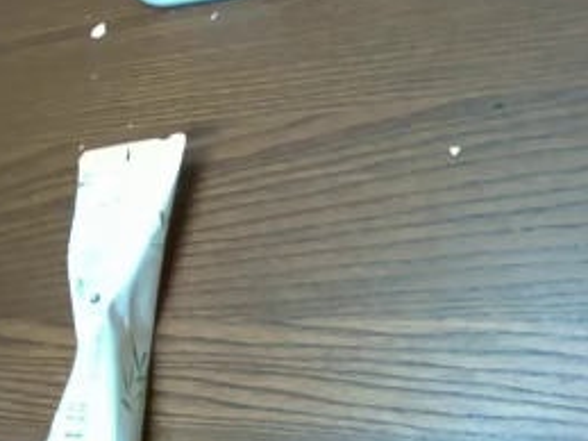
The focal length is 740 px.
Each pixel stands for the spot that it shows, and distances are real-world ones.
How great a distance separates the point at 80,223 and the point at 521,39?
0.881ft

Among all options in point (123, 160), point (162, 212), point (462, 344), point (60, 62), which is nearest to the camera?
point (462, 344)

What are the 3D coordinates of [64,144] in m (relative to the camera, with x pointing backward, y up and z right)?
(-0.485, 0.051, -0.154)

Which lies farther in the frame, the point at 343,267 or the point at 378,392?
the point at 343,267

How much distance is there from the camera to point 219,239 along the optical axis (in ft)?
1.381

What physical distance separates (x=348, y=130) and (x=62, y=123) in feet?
0.667

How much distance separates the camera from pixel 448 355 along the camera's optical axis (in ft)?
1.171

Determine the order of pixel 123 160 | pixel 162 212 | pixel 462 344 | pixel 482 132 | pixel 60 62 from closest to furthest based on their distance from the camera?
pixel 462 344 < pixel 482 132 < pixel 162 212 < pixel 123 160 < pixel 60 62

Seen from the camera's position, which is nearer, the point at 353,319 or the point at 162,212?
the point at 353,319

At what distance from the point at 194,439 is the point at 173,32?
0.261 meters

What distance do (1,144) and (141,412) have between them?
0.231 m

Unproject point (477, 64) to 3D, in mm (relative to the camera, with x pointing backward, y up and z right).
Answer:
(-403, 84, 99)

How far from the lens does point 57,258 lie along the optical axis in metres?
0.456

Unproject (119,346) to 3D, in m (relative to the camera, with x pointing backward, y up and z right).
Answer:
(-0.384, -0.066, -0.092)

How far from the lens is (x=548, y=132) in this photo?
377 mm

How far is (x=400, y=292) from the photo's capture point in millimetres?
376

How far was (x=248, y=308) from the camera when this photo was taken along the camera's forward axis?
401 mm

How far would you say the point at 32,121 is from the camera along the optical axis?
503 millimetres

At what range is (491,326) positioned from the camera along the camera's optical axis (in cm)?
35.5

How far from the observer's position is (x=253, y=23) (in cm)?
46.6

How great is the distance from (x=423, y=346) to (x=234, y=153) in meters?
0.159

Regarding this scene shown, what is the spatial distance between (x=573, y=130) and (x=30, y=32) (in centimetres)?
38.3

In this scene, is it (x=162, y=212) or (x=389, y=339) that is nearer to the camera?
(x=389, y=339)
